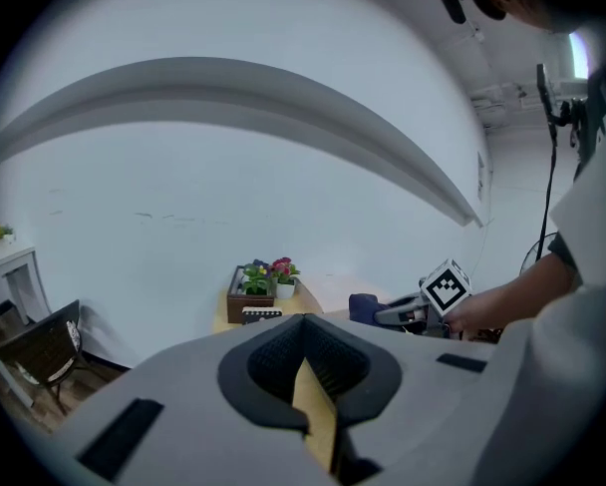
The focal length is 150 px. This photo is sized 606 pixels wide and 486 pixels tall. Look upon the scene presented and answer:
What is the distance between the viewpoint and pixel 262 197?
51.6 cm

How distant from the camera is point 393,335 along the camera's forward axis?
0.229 feet

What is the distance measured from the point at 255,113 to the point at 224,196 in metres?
0.325

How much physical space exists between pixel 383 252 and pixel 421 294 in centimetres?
58.3

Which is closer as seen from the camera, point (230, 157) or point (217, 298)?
point (230, 157)

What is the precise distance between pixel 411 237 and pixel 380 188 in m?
0.439

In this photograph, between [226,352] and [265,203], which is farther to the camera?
[265,203]

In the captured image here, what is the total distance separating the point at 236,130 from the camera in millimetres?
426

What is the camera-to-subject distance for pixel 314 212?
596mm

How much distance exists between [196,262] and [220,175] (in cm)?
32.3

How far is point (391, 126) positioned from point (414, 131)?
0.166m

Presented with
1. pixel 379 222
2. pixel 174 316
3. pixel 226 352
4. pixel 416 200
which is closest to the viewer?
pixel 226 352

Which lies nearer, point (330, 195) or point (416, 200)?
point (330, 195)

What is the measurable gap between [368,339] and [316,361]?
4.3cm

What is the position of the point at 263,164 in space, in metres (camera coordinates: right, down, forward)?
(-0.140, -0.281, 0.489)

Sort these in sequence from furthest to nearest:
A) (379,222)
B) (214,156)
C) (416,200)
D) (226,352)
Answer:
(416,200) > (379,222) > (214,156) > (226,352)

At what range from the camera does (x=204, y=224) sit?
46.5 cm

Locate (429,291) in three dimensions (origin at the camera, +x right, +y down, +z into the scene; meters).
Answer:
(0.213, 0.083, 0.204)

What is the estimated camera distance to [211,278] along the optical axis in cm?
50.8

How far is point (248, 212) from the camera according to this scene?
511 millimetres

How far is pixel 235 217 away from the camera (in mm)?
499

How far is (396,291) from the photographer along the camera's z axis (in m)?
0.939

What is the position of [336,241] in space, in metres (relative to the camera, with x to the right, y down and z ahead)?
(0.149, -0.009, 0.662)
